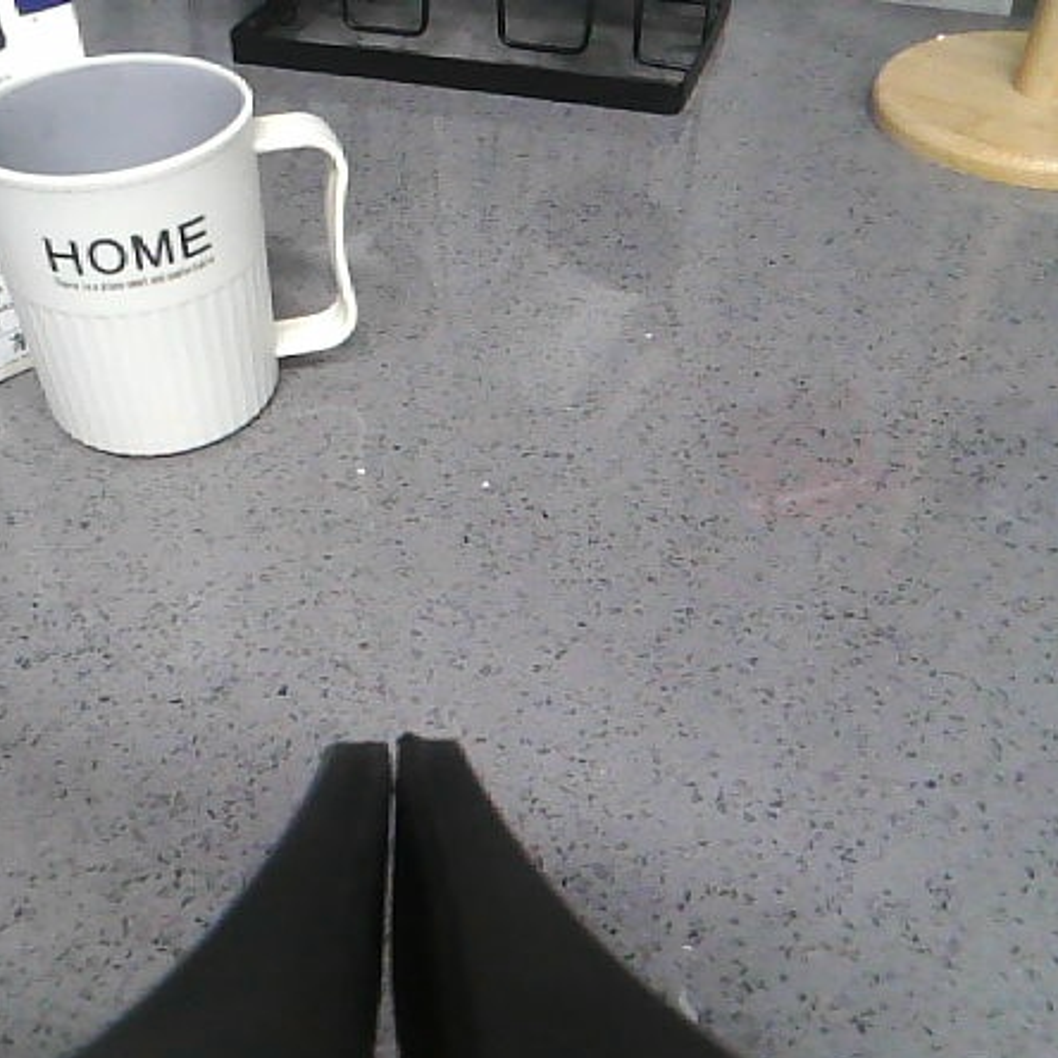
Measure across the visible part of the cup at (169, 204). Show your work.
Physical span ≈ 12.3 cm
Edges: (116, 54), (247, 423)
Apparent span = √((247 − 116)² + (423 − 54)²) = 392 px
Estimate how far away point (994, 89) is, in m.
0.526
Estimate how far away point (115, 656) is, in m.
0.320
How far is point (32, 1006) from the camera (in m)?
0.251
